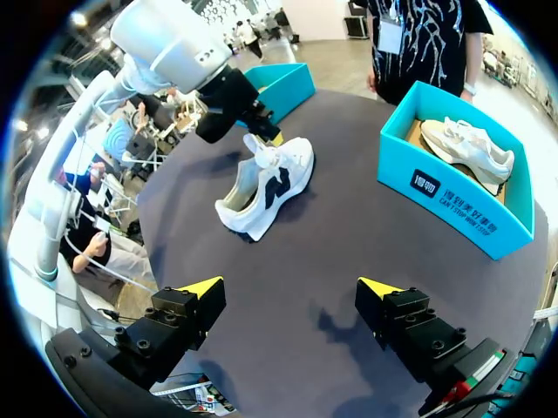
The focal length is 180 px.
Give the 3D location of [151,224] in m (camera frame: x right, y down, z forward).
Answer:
(-0.595, 0.043, 0.613)

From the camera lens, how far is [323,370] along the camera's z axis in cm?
24.8

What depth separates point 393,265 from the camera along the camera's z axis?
0.299m

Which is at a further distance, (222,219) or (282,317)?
(222,219)

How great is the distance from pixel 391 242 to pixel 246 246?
0.318 metres

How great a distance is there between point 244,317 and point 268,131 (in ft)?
1.248

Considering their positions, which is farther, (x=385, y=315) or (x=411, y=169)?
(x=411, y=169)

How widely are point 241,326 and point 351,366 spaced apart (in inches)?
9.53

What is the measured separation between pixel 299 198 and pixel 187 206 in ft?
1.307

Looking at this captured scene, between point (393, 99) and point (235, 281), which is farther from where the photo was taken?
point (393, 99)

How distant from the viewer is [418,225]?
1.020ft

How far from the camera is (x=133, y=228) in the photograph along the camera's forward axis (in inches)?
71.35

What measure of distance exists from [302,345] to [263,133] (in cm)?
40.6

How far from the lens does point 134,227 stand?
1829 mm

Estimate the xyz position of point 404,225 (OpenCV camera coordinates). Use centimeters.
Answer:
(22.9, 2.2, 32.3)

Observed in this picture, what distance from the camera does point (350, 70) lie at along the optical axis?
216.6cm

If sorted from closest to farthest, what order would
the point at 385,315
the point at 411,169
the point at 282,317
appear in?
the point at 385,315, the point at 411,169, the point at 282,317

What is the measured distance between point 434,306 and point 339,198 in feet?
1.013

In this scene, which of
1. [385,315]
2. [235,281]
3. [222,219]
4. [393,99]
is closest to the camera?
[385,315]

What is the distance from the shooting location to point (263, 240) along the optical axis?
41.1 cm

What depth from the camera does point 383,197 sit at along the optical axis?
363mm

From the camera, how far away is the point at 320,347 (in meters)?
0.274

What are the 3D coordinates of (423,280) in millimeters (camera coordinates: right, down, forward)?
(248, 126, 263)
